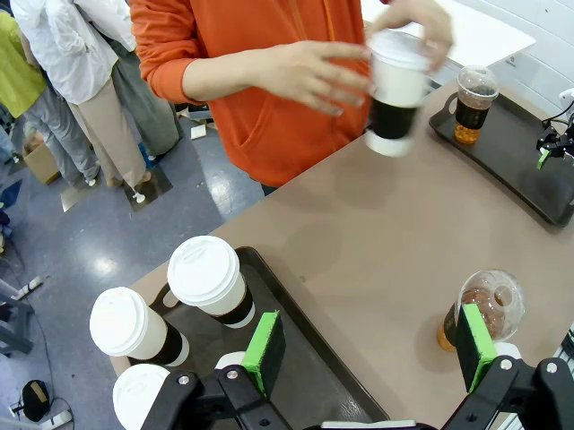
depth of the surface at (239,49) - 496 mm
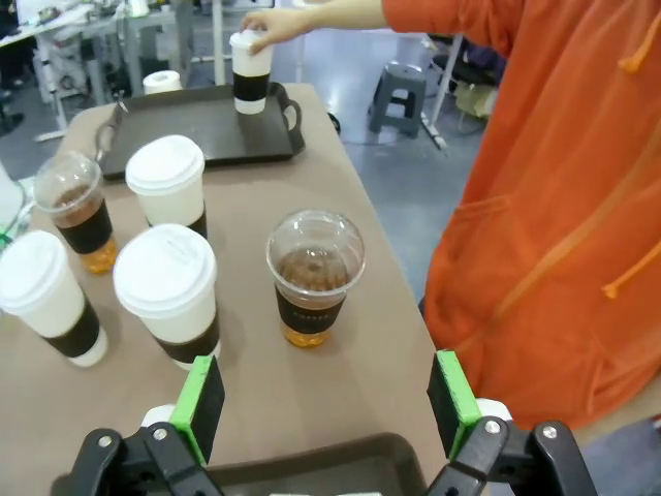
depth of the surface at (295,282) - 313 mm
